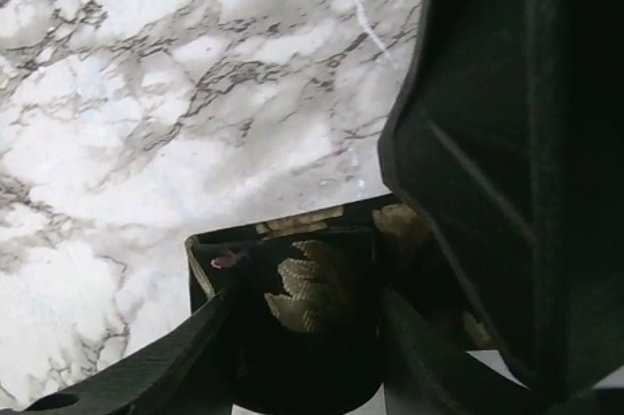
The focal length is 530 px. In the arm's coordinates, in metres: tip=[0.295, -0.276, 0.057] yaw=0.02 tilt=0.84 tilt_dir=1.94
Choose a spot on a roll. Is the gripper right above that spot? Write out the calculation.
Roll: at (303, 352)
Going straight down, the gripper lands at: (310, 302)
Error right in the picture ≈ 0.004 m
Error up in the picture ≈ -0.011 m
Picture right, in the arm's axes = (cos(yaw), sin(yaw)) = (cos(0.02), sin(0.02)) = (1.000, 0.020)
Picture up, in the arm's axes = (-sin(yaw), cos(yaw)) = (-0.020, 1.000)
Move = error right × picture right + error up × picture up = 0.004 × (1.000, 0.020) + (-0.011) × (-0.020, 1.000) = (0.004, -0.011) m
Target = tip + move = (0.295, -0.276) + (0.004, -0.011) = (0.299, -0.287) m
Distance to move = √(0.004² + (-0.011)²) = 0.012 m
Lined up (within 0.02 m)? 0.012 < 0.02, so yes
